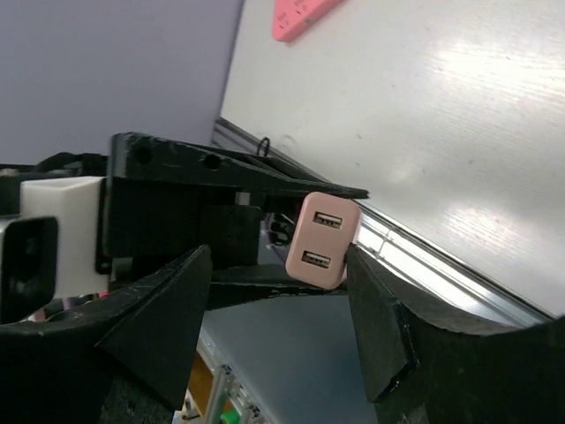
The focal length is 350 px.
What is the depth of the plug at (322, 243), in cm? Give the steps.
True size ≈ 3.9 cm
Endpoints: (310, 284), (336, 197)
Apparent size = sqrt((336 - 310)^2 + (284 - 197)^2) = 91 px
Distance from the camera = focal length * true size / apparent size = 350 * 3.9 / 91 = 15.0 cm
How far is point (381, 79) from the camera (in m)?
0.482
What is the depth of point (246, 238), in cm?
22.4
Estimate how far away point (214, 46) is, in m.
0.724
